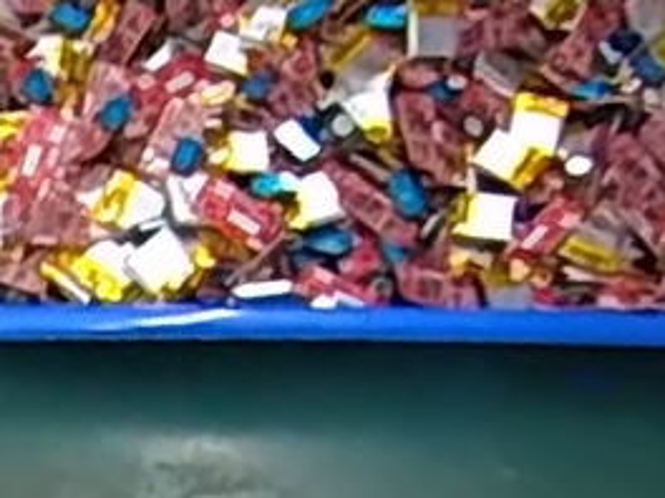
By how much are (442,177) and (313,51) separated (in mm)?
62

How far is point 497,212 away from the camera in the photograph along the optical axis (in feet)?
1.790

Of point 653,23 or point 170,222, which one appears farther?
point 653,23

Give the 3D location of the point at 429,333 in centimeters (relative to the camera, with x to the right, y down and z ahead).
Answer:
(2.9, 2.6, 50.0)

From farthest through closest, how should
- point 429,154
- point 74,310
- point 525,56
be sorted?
point 525,56, point 429,154, point 74,310

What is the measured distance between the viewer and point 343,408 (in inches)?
19.76

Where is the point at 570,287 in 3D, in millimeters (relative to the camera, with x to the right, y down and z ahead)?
(75, 12, 521)

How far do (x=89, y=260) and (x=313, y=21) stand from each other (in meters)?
0.127

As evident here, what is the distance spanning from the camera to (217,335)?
19.29 inches

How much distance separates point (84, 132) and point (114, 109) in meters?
0.015

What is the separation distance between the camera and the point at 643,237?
0.541m

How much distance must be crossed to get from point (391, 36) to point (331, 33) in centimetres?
2.1

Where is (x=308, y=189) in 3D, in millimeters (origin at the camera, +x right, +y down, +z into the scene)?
(-8, -20, 535)

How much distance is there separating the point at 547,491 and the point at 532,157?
0.387 feet

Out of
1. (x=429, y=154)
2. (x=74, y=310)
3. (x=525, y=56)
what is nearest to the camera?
(x=74, y=310)

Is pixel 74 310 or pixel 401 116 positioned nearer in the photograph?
pixel 74 310

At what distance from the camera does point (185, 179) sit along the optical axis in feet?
1.685

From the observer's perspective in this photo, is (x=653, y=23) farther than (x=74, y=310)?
Yes

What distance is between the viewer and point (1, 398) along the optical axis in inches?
19.47

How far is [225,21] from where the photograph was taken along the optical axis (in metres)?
0.597

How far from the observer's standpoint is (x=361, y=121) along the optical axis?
55.4 cm

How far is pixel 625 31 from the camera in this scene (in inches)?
23.94
